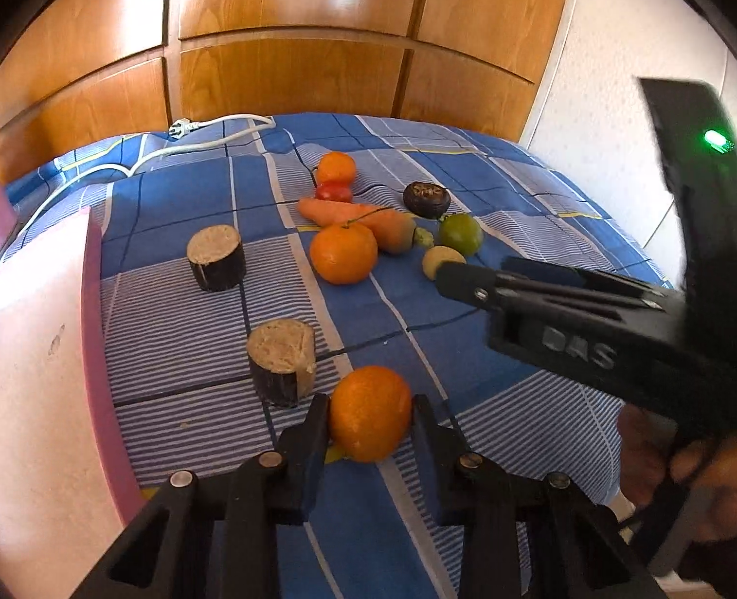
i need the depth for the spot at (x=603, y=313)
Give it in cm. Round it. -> 6 cm.
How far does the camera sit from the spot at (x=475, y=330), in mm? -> 166 mm.
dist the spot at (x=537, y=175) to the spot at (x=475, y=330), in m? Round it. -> 0.42 m.
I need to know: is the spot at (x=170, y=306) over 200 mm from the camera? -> No.
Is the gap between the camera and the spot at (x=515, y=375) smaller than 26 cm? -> Yes.
